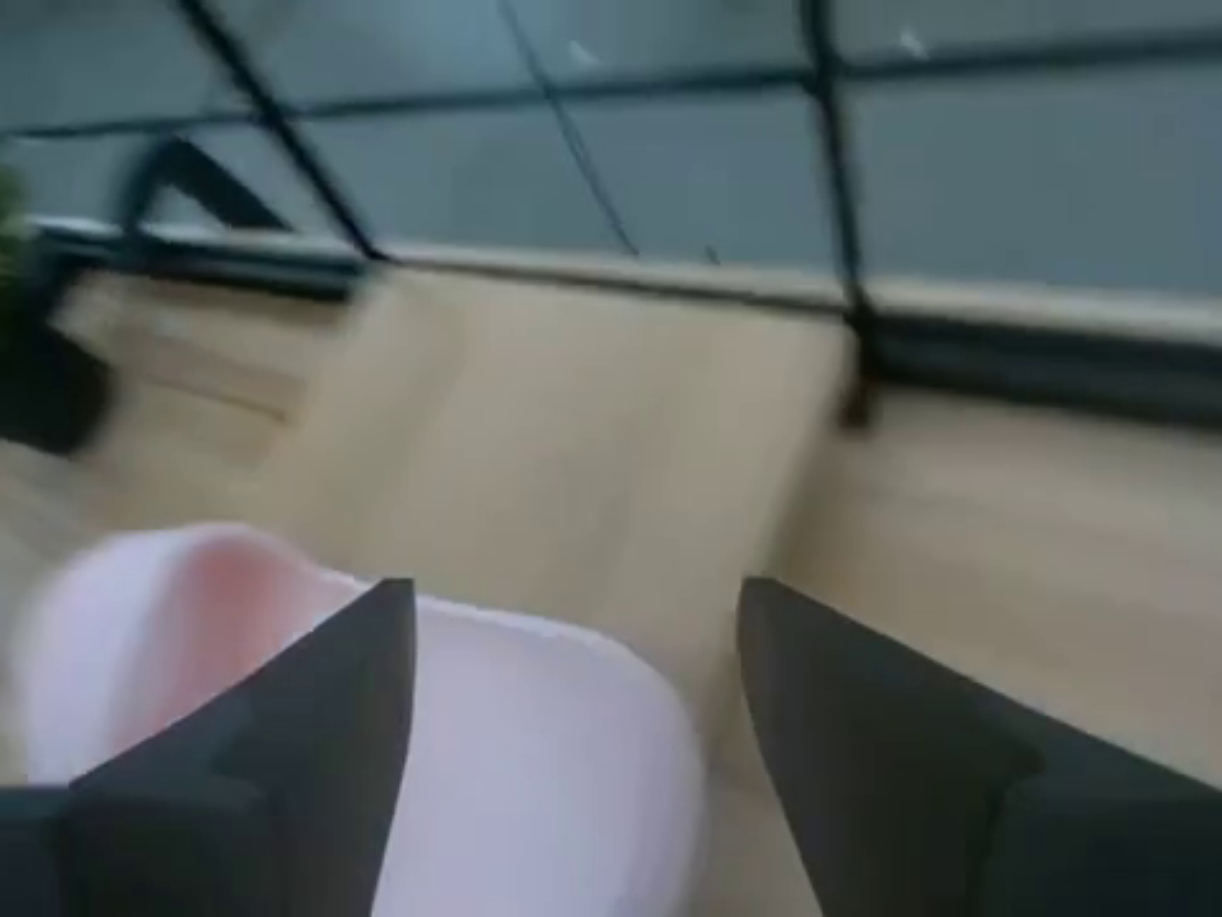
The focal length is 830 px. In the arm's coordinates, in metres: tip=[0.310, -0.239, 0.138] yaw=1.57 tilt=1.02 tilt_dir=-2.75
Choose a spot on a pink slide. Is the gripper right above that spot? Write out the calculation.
Pink slide: at (548, 824)
Spot straight below the gripper: (843, 782)
Offset right in the image: about -0.049 m
Offset up in the image: about -0.015 m
Image right, in the arm's axes = (cos(yaw), sin(yaw)) = (cos(1.57), sin(1.57)) = (0.001, 1.000)
Image up, in the arm's axes = (-sin(yaw), cos(yaw)) = (-1.000, 0.001)
Move = offset right * image right + offset up * image up = -0.049 * (0.001, 1.000) + (-0.015) * (-1.000, 0.001) = (0.015, -0.049) m
Target = tip + move = (0.310, -0.239) + (0.015, -0.049) = (0.325, -0.288) m
Length of the move = sqrt(0.015^2 + (-0.049)^2) = 0.051 m
Lined up (within 0.02 m)? 0.051 >= 0.02, so no
